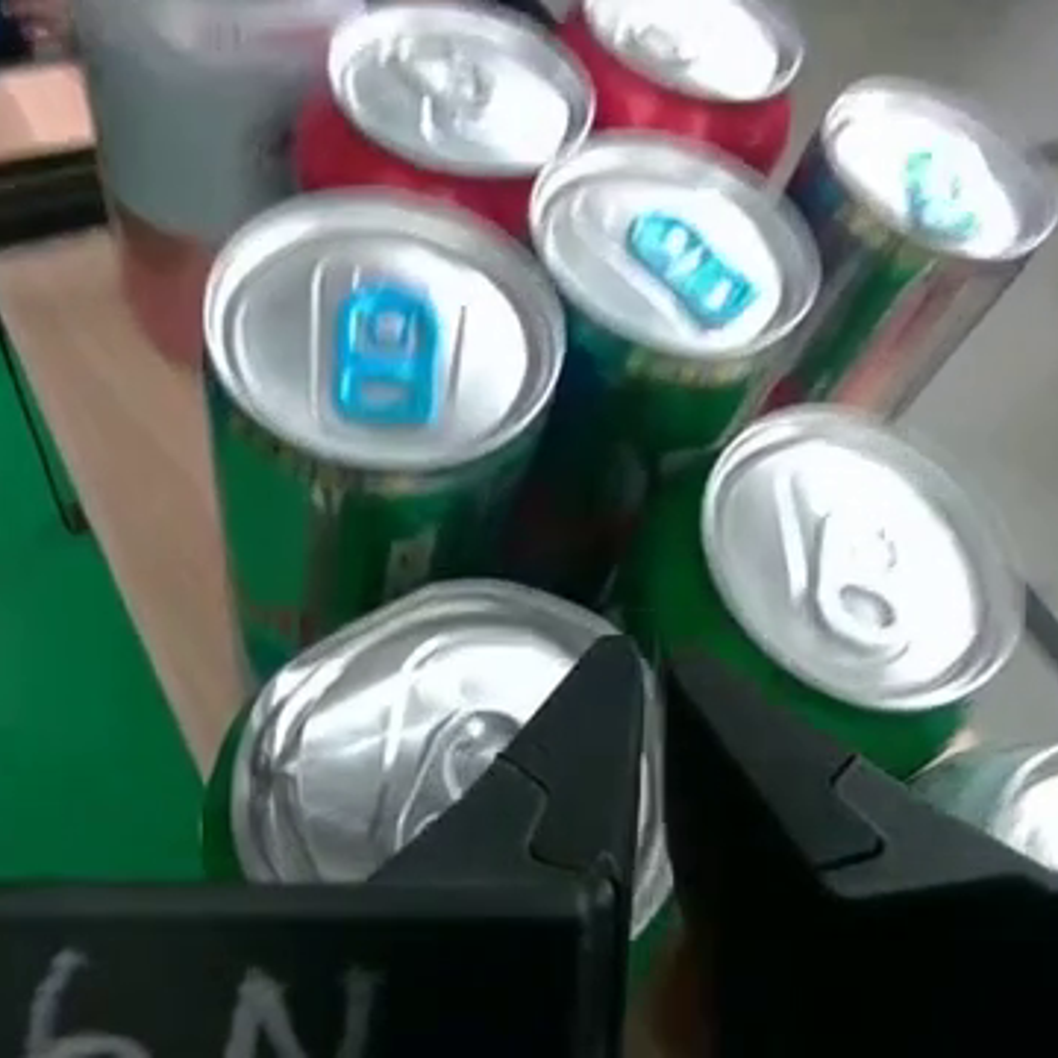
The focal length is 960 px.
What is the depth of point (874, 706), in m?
0.14
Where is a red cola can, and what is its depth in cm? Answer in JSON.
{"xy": [451, 107], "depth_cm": 18.7}
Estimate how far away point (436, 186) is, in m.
0.18
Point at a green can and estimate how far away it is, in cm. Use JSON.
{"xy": [386, 327], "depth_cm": 13.9}
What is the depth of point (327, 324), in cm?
13.7
